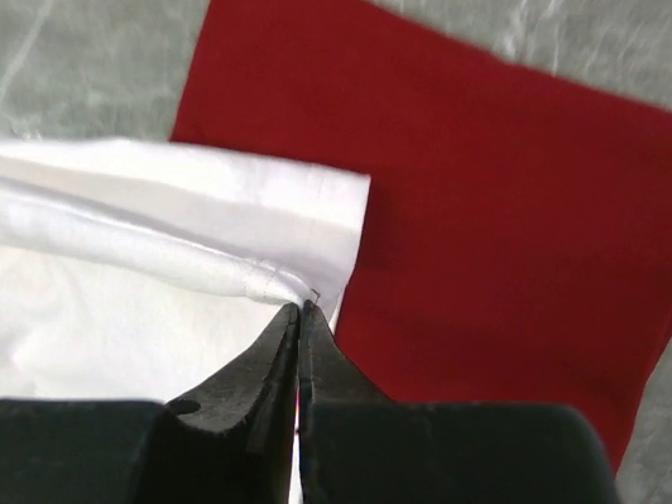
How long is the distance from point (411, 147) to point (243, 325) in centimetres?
11.1

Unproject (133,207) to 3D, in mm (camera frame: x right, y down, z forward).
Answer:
(-90, -20, 218)

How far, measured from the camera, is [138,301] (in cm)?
23.9

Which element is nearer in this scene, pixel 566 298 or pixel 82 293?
pixel 566 298

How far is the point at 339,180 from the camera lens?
21.2 cm

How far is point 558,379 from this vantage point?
0.221 meters

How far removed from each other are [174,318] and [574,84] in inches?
8.28

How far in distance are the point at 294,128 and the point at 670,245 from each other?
175 mm

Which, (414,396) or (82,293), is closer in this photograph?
(414,396)

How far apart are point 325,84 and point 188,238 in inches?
3.51

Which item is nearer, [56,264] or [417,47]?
[417,47]

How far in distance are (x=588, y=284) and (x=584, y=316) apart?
1.4cm

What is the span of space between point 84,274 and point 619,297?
25.2cm

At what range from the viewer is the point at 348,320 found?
218mm

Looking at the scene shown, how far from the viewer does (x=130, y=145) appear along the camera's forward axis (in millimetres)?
220

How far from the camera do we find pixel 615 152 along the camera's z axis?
8.68 inches

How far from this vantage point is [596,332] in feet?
0.729

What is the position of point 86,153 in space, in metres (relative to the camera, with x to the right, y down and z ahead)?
(-0.114, -0.045, 0.222)

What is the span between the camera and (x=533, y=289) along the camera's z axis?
22.1cm

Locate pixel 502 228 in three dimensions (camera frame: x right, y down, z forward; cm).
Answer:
(7.3, -1.1, 22.1)

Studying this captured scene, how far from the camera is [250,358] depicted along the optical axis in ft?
0.328
